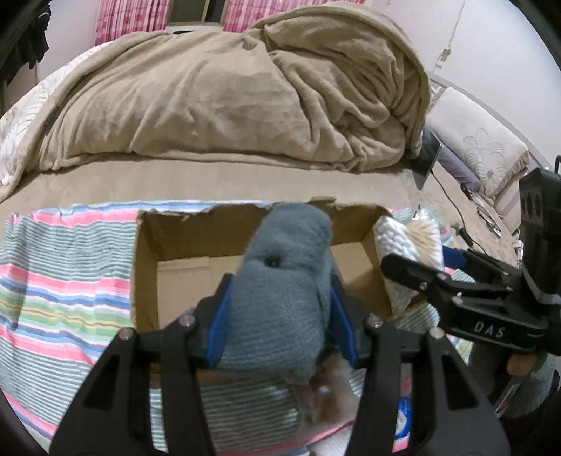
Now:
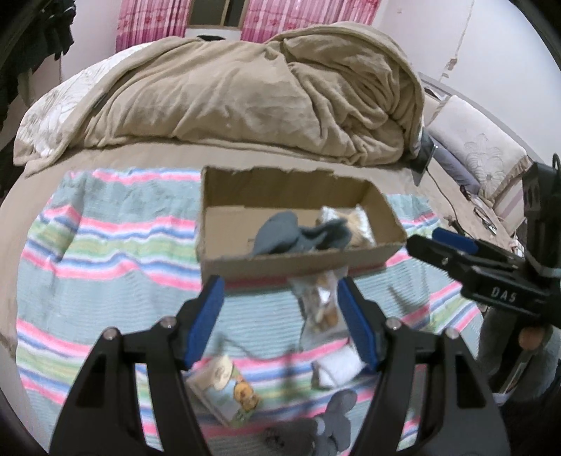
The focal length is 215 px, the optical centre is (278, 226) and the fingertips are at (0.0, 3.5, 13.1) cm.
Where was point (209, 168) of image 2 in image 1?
[146, 216]
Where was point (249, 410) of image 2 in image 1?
out of view
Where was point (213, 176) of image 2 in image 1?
[155, 225]
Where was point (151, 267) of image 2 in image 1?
[99, 349]
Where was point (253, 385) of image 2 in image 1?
out of view
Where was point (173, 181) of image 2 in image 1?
[117, 222]
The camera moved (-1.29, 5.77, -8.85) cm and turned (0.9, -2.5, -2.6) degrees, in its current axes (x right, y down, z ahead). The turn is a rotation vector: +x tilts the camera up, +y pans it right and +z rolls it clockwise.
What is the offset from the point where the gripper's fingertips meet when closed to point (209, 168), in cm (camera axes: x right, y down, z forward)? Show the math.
In image 1: (146, 216)
Lens distortion: too large to triangulate
Depth by eye ≈ 23.8 cm
Right of the camera ≈ -8.2 cm
Down from the camera ≈ -6.8 cm
From the fingertips = (right, down, depth) − fingertips = (-8.2, -6.8, 23.8) − (0.0, 3.5, 13.1) = (-8.2, -10.3, 10.7) cm
Between the fingers? no
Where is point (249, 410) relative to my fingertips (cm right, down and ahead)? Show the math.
In image 1: out of view, so can't triangulate
Depth by eye ≈ 13.8 cm
Right of the camera ≈ -2.6 cm
Down from the camera ≈ 16.3 cm
From the fingertips = (right, down, depth) − fingertips = (-2.6, 16.3, 13.8) − (0.0, 3.5, 13.1) = (-2.6, 12.8, 0.7) cm
Between the fingers? no
